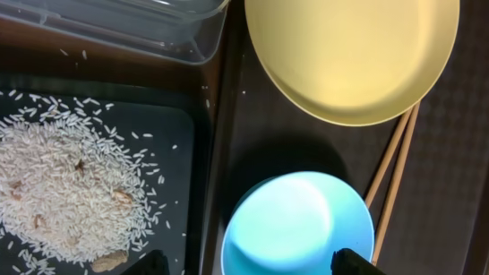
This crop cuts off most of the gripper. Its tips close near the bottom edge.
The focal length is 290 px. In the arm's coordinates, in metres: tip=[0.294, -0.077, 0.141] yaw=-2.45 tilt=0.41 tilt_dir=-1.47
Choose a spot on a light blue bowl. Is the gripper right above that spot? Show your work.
Light blue bowl: pixel (301, 218)
Spot straight below the gripper: (204, 182)
Offset right in the image: about 0.085 m
Offset up in the image: about -0.035 m
Image right, in the arm's axes = (cos(yaw), sin(yaw)) = (cos(-2.45), sin(-2.45)) = (-0.770, -0.638)
Image up, in the arm's axes = (-sin(yaw), cos(yaw)) = (0.638, -0.770)
Move = offset right * image right + offset up * image up = 0.085 * (-0.770, -0.638) + (-0.035) * (0.638, -0.770) = (-0.088, -0.027) m
New position = tip + move = (0.294, -0.077) + (-0.088, -0.027) = (0.206, -0.104) m
Distance to move = sqrt((-0.088)^2 + (-0.027)^2) = 0.092 m
Lined up (within 0.02 m)? 0.092 >= 0.02, so no
